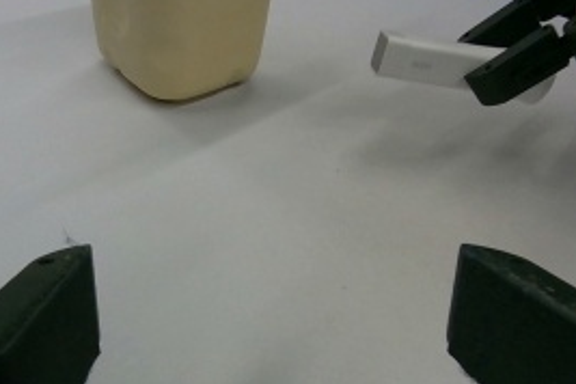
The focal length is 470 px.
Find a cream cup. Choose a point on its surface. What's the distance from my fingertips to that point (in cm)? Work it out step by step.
Where the fingertips would meet: at (277, 269), depth ≈ 11.4 cm
Cream cup: at (182, 31), depth ≈ 23.6 cm
Ahead = object depth - fingertip depth = 23.6 - 11.4 = 12.2 cm
Right of the fingertips ≈ -3.7 cm
Down from the fingertips ≈ -11.2 cm
Distance = √(ahead² + right² + down²) = √(12.2² + (-3.7)² + (-11.2)²) = 17.0 cm
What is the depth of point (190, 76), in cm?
25.8
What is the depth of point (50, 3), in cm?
35.6
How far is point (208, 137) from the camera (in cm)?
26.1
